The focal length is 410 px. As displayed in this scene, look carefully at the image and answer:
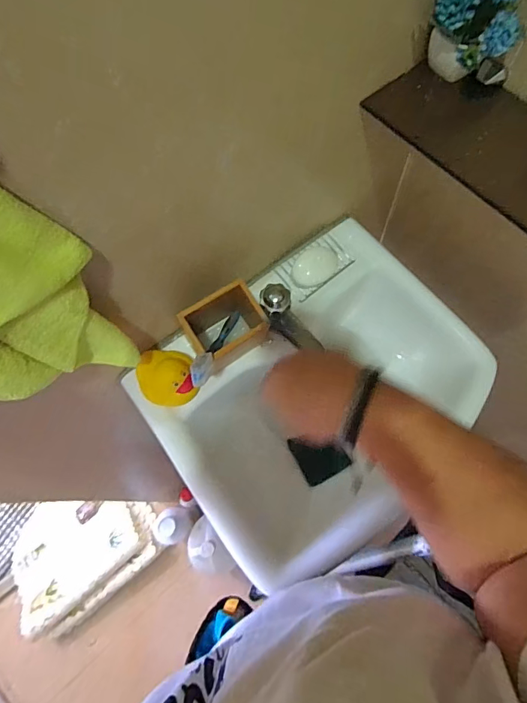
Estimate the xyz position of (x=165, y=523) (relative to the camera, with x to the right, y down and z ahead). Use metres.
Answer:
(-0.237, 0.426, 1.208)

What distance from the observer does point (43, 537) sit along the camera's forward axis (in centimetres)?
135.0

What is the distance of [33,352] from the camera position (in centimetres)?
37.6

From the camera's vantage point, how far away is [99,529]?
1330mm

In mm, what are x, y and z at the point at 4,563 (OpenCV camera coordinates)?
(-685, 550, 1342)

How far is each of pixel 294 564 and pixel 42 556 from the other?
106.5 cm

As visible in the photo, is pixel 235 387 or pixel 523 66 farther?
pixel 235 387

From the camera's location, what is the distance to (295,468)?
2.128 feet

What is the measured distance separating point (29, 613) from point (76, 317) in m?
1.166

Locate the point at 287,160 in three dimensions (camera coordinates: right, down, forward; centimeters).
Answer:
(3.6, -26.9, 53.4)

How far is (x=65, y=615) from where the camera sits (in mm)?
1241

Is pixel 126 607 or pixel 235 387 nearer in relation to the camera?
pixel 235 387

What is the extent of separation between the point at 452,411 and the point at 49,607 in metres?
1.162

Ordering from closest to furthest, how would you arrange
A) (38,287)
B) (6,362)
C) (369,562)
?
1. (38,287)
2. (6,362)
3. (369,562)

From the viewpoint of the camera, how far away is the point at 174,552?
133.8cm

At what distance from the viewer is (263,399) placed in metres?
0.664

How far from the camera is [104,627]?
128.2 cm

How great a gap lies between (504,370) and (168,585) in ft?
3.545

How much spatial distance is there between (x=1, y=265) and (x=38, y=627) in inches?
48.53

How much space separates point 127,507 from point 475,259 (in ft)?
3.858

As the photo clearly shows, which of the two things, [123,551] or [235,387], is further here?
[123,551]

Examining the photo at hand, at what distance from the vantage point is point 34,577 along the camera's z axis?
1.292 metres

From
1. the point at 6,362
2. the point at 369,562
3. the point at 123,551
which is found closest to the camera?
the point at 6,362
